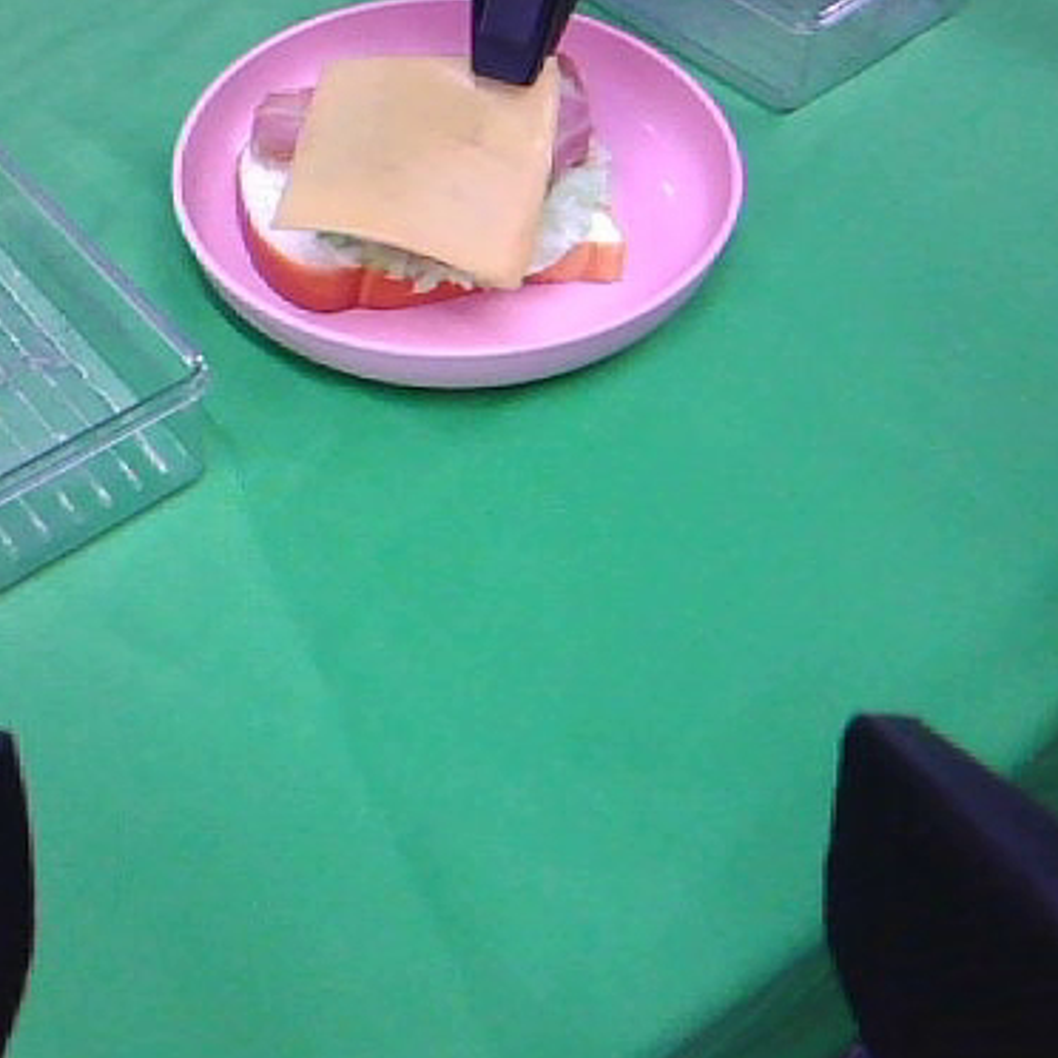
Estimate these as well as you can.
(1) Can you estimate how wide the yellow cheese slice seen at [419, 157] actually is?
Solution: About 9.3 centimetres.
